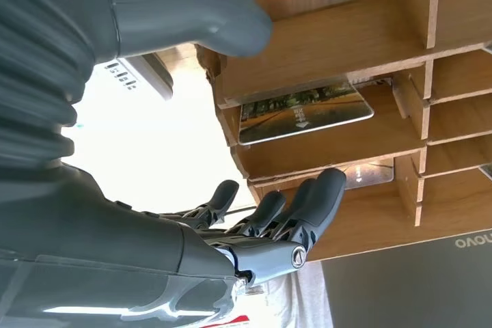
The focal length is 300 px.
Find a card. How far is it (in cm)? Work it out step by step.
Pixel: (324, 107)
Edge pixels: (240, 126), (362, 98)
Apparent size = √((362 − 240)² + (126 − 98)²) = 125 px
Actual size ≈ 5.6 cm
Distance from the camera = focal length × actual size / apparent size = 300 × 5.6 / 125 = 13.4 cm
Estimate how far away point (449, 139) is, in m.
0.170
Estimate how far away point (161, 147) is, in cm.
32.7
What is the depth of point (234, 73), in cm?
15.9
